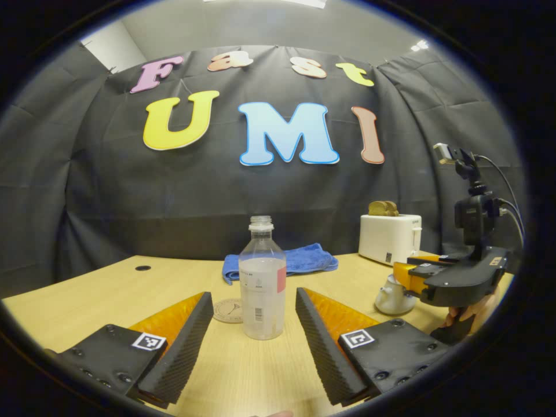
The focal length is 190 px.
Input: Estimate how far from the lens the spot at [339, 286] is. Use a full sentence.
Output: Judging by eye, the spot at [339, 286] is 0.39 metres from the camera.
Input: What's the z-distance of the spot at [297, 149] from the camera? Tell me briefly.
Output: The scene depth at the spot at [297, 149] is 0.65 metres.
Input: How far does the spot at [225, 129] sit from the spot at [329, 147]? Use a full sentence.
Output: As the crow flies, the spot at [329, 147] to the spot at [225, 129] is 0.41 metres.
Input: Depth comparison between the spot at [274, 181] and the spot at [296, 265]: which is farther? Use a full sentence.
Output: Between the spot at [274, 181] and the spot at [296, 265], the object deeper in the scene is the spot at [274, 181].
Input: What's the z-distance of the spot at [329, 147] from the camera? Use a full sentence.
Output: Measured from the camera, the spot at [329, 147] is 0.67 metres away.
